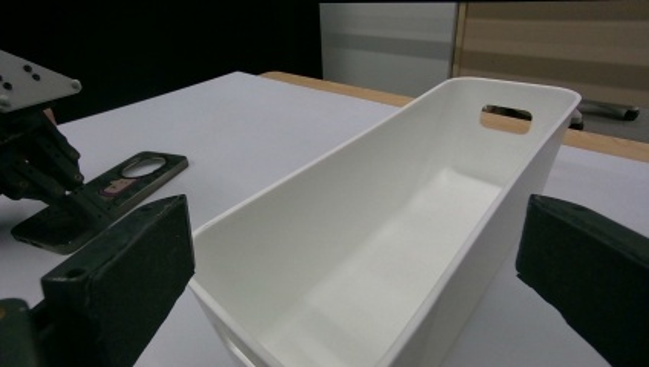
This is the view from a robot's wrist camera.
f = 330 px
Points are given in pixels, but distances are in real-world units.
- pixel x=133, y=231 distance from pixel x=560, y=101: 11.4 inches
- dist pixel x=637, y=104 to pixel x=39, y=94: 61.6 inches
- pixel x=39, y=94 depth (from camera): 9.3 inches
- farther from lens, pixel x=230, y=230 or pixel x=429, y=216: pixel x=429, y=216
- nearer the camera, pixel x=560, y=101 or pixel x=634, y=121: pixel x=560, y=101
